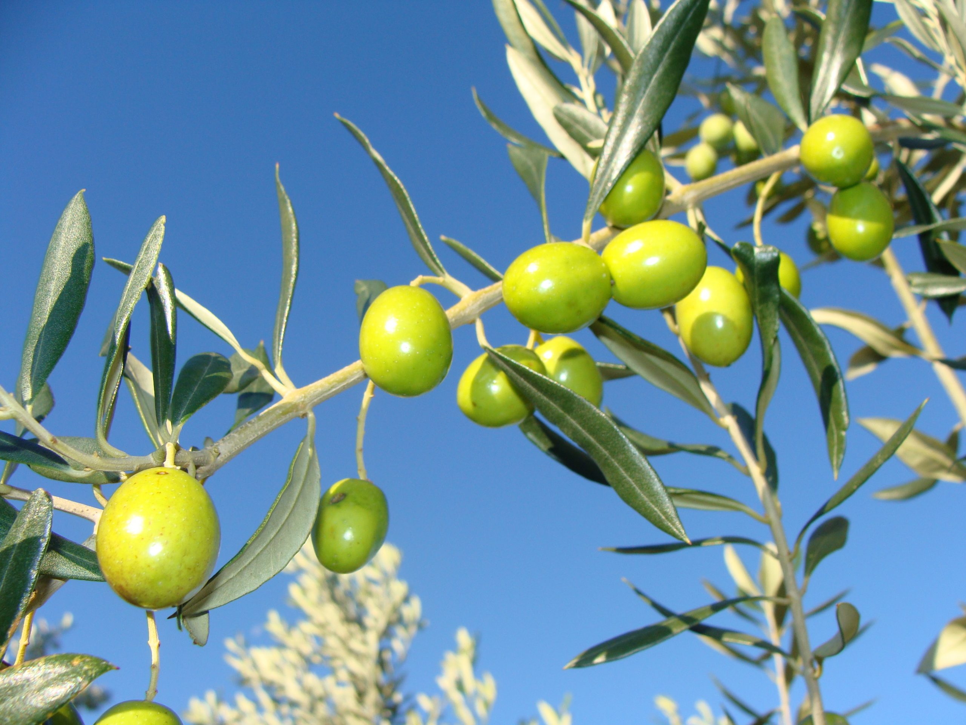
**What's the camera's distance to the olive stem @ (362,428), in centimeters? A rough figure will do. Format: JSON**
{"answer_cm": 18}

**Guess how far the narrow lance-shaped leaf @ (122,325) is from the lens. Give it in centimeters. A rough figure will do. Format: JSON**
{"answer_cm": 15}

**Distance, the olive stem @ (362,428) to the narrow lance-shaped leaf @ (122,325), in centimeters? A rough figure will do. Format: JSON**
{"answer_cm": 5}

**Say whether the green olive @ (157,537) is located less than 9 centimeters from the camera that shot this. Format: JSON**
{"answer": false}

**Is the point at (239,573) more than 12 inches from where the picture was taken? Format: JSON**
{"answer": false}

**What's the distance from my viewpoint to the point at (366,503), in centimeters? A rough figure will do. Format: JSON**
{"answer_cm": 18}

